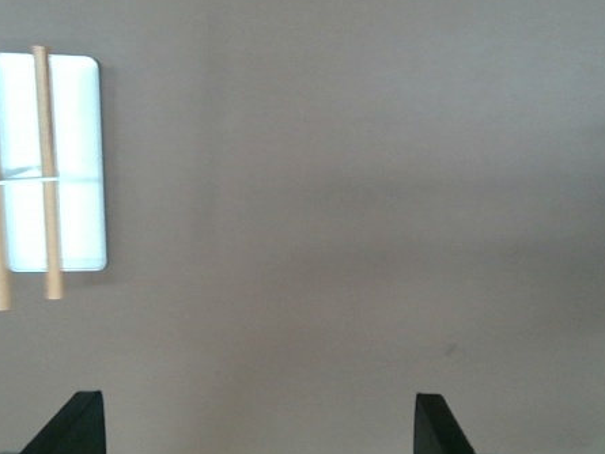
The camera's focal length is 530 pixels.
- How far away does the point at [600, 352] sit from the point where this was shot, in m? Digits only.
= 0.77
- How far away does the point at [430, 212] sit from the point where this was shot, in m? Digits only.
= 0.68
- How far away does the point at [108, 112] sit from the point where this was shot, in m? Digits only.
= 0.59
